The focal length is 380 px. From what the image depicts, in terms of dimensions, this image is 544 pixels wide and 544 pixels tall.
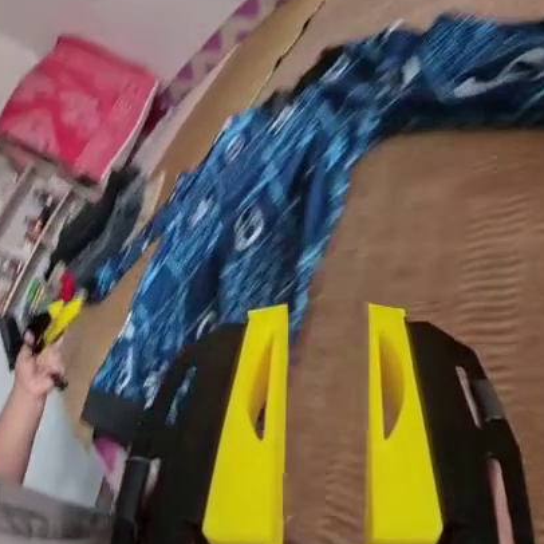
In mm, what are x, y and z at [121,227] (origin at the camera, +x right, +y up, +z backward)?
(-504, 155, -1238)

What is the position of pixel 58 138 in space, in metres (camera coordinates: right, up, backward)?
(-1.619, 1.015, -2.598)

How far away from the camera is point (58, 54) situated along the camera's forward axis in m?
2.600

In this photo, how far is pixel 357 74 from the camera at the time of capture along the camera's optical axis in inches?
22.35

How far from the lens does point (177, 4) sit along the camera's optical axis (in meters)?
2.176

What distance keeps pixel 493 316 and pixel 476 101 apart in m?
0.226

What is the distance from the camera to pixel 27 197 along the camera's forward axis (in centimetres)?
280.9

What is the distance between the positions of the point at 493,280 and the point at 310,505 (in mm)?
227

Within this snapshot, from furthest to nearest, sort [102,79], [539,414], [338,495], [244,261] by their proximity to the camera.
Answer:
[102,79] → [244,261] → [338,495] → [539,414]

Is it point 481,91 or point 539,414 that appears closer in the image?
point 539,414

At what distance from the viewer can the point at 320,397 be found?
321 mm

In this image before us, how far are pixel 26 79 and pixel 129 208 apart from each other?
92.68 inches

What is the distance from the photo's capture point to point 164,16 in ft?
7.528

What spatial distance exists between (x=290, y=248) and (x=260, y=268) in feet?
0.166

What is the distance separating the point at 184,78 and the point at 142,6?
0.650 metres

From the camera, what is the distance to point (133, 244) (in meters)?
1.152

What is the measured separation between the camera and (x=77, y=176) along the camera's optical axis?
9.004 ft

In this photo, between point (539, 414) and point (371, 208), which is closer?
point (539, 414)

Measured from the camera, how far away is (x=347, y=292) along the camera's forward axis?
36.0cm

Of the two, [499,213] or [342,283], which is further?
[342,283]

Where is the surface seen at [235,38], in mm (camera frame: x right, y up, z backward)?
(-279, 1515, -2262)

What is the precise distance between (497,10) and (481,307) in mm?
464

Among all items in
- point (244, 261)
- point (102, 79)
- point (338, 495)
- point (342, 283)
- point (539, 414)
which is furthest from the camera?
point (102, 79)
